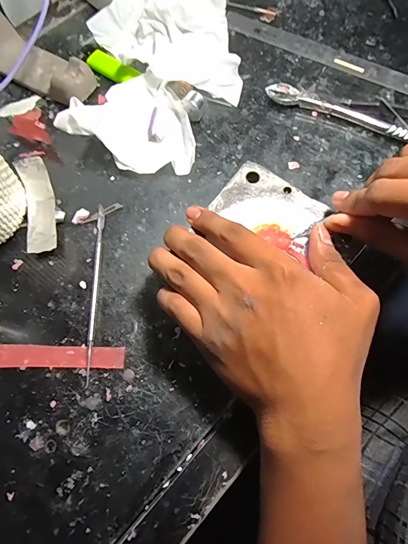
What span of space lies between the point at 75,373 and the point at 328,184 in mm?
281

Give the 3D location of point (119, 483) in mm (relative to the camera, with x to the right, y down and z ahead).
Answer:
(-60, 152, 247)

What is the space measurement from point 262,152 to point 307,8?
21.3 centimetres

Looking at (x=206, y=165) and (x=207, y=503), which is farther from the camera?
(x=206, y=165)

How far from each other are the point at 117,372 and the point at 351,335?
17.4cm

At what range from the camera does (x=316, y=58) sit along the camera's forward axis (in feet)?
1.293

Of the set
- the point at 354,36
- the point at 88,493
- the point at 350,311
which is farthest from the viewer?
the point at 354,36

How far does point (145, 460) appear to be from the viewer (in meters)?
0.252

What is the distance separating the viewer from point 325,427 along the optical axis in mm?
197

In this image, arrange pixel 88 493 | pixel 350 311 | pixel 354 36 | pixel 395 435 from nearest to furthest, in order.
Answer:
pixel 350 311 → pixel 88 493 → pixel 395 435 → pixel 354 36

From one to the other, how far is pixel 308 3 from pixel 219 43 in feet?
0.450

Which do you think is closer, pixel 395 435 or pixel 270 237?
pixel 270 237

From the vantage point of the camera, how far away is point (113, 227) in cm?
32.3

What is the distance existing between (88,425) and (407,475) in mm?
251

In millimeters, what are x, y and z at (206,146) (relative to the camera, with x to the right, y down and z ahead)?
(2, -125, 356)

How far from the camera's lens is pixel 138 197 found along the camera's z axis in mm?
333

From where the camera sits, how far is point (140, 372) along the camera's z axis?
0.275m

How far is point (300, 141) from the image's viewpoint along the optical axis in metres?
0.357

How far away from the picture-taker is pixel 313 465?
0.196 m

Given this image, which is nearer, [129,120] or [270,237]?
[270,237]

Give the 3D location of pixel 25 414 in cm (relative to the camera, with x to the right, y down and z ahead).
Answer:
(-13.5, 10.9, 26.3)

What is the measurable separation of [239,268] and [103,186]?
0.589 feet

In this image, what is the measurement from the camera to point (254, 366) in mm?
212
